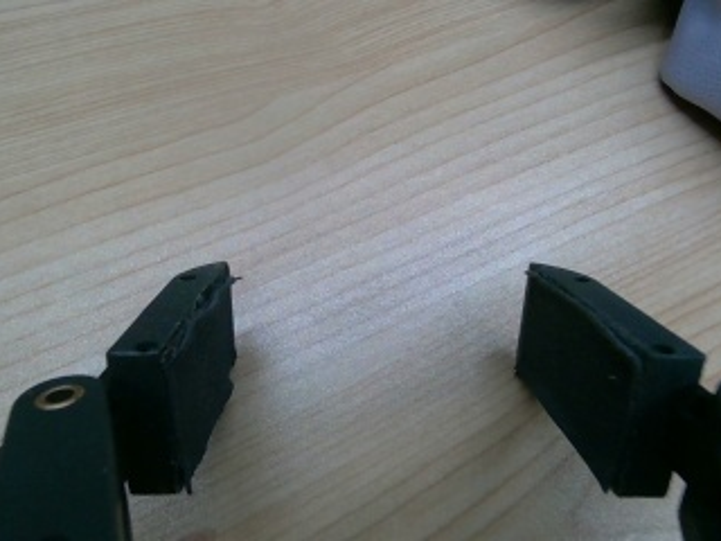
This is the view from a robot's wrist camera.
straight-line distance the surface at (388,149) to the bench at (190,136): 2.3 inches
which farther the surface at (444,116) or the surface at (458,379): The surface at (444,116)
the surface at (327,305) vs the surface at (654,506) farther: The surface at (327,305)
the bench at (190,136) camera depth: 5.5 inches
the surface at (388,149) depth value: 5.5 inches
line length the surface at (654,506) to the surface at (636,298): 1.9 inches
